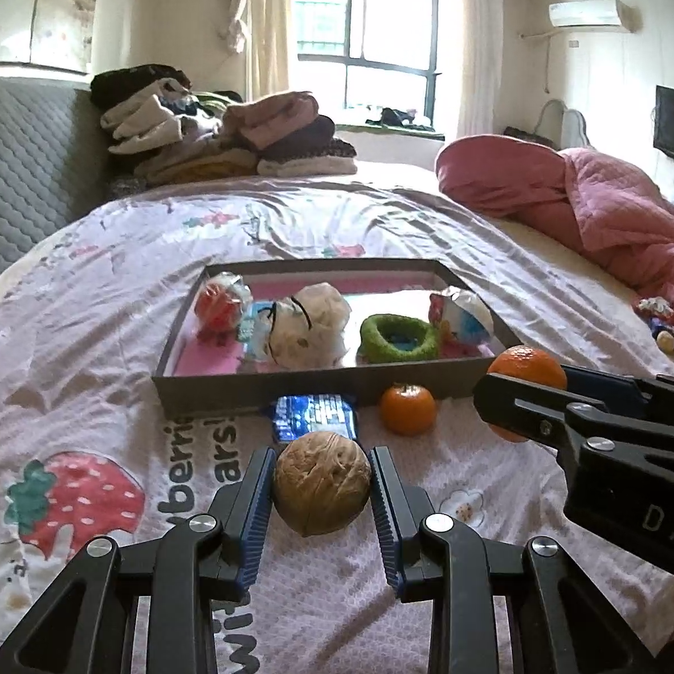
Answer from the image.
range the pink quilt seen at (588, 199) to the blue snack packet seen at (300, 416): 85.9 cm
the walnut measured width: 3.0 cm
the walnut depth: 10.2 cm
